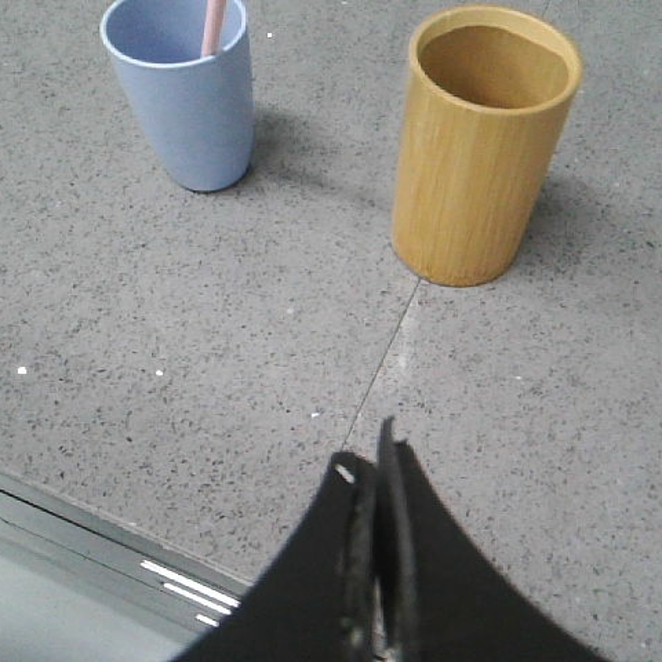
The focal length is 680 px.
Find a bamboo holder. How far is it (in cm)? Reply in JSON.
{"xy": [483, 145], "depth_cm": 31.4}
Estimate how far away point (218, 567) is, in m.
0.315
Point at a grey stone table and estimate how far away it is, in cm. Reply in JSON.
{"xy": [642, 415], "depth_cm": 36.2}
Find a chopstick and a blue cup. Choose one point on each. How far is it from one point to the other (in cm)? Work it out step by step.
Chopstick: pixel (215, 25), depth ≈ 34.3 cm
Blue cup: pixel (188, 97), depth ≈ 36.4 cm
Difference across the image ≈ 3.5 cm
Depth difference = 36.4 - 34.3 = 2.1 cm
Distance = √(difference across the image² + depth difference²) = √(3.5² + 2.1²) = 4.1 cm
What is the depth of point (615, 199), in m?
0.451
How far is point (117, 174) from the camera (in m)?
0.452
